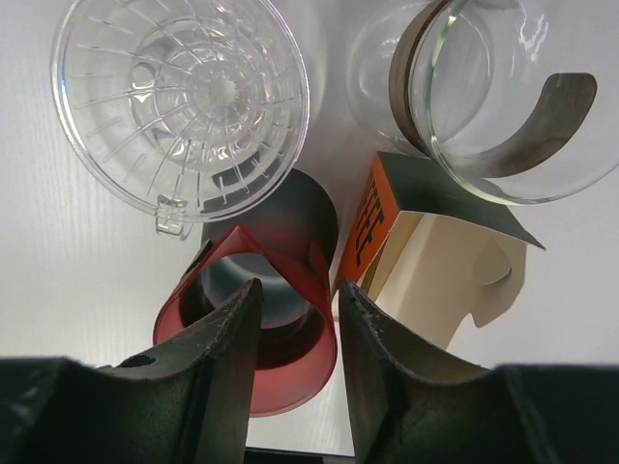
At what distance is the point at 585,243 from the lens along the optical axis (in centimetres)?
27.4

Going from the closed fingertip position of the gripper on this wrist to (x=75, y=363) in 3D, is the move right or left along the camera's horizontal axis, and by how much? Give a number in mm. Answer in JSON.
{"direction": "left", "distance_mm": 17}

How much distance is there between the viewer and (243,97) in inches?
9.09

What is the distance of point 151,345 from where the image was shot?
1.010 ft

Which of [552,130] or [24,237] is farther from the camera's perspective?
[24,237]

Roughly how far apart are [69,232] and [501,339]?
343 millimetres

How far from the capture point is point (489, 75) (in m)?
0.228

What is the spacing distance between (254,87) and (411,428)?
0.706 ft

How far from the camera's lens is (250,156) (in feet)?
0.799

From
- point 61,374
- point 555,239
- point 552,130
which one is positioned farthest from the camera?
point 555,239

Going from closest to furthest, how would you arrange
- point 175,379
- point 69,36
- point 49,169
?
point 175,379 < point 69,36 < point 49,169

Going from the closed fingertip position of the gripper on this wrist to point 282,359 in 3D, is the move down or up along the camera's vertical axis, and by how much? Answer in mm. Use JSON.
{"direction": "down", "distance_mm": 41}

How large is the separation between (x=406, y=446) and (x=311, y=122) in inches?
8.17

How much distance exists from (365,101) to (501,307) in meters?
0.145

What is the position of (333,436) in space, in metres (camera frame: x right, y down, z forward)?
(0.022, 0.189, 0.353)

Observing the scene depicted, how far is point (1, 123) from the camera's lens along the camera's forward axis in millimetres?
238

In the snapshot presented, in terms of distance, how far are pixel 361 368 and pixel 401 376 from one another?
32mm

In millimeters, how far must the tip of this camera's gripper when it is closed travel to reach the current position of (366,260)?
32

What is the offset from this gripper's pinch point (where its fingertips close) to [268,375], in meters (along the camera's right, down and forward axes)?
(-0.016, 0.047, 0.032)

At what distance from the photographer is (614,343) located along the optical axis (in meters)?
0.310

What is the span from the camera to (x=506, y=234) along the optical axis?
0.137 metres

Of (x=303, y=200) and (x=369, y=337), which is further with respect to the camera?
(x=303, y=200)

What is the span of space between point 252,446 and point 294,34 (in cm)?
35.0

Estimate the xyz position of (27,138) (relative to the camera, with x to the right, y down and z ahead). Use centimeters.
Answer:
(-18.2, -6.2, 24.2)

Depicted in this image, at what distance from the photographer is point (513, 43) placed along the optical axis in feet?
0.726

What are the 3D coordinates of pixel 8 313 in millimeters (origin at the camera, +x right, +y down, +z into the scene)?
(-237, 62, 295)

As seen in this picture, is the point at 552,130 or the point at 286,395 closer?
the point at 552,130
